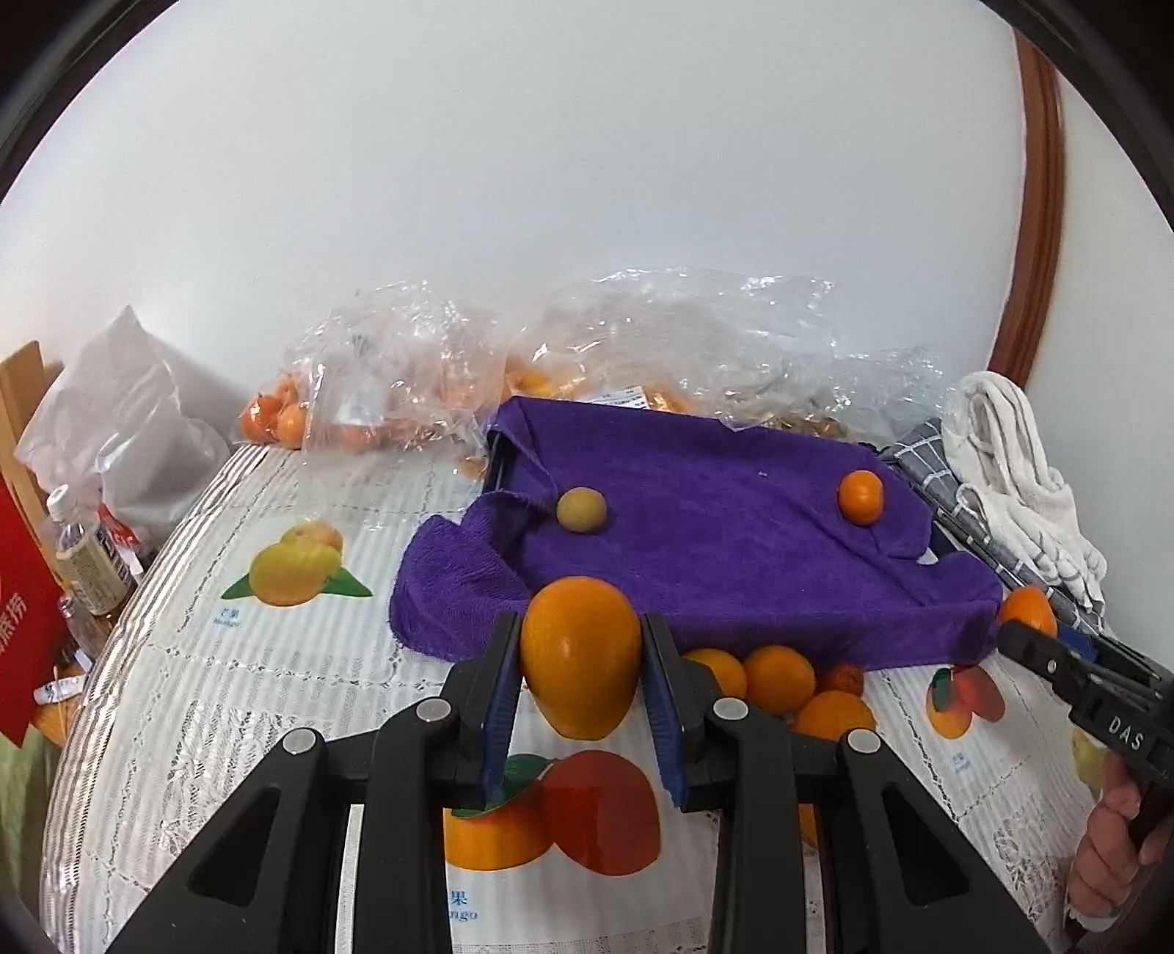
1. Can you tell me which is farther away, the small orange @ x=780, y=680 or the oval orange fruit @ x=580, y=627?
small orange
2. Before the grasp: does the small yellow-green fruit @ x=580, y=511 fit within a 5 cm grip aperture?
yes
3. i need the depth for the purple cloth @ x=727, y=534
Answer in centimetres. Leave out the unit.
27.6
